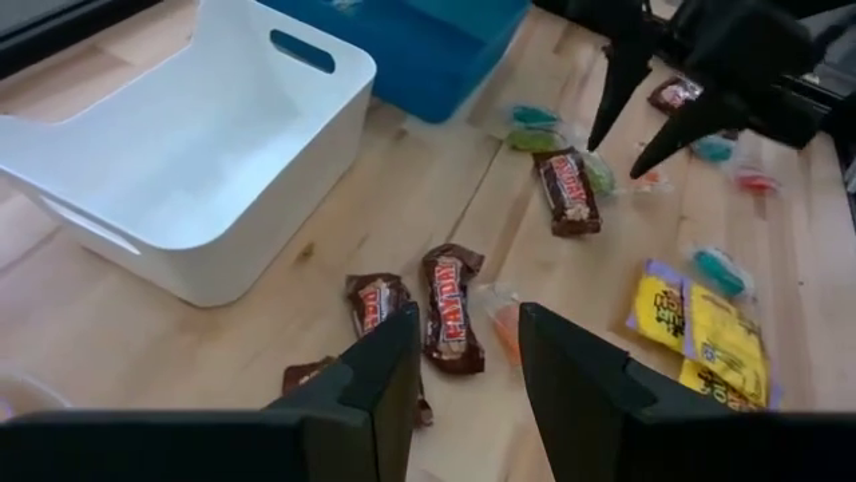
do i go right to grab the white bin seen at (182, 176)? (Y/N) N
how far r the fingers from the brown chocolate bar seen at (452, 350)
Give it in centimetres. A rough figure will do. 16 cm
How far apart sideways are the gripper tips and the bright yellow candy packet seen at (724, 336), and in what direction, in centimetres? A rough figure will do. right: 20 cm
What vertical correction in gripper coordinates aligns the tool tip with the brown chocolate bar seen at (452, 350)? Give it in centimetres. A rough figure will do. down: 10 cm
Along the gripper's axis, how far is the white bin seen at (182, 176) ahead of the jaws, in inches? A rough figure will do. 8 in
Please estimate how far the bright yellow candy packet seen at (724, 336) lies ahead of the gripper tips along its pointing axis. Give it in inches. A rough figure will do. 7 in
